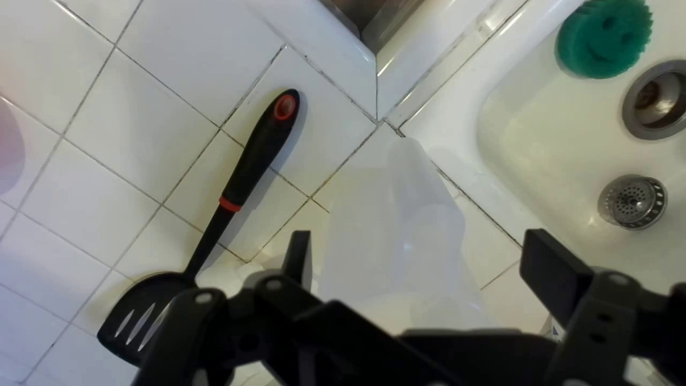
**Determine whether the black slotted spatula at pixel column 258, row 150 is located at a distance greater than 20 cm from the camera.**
Yes.

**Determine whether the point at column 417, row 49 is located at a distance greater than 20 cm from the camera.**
Yes.

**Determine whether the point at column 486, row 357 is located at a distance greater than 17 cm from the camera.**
No.

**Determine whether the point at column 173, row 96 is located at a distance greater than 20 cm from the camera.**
Yes.

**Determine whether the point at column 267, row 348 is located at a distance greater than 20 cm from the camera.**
No.

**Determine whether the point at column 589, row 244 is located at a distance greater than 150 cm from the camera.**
No.

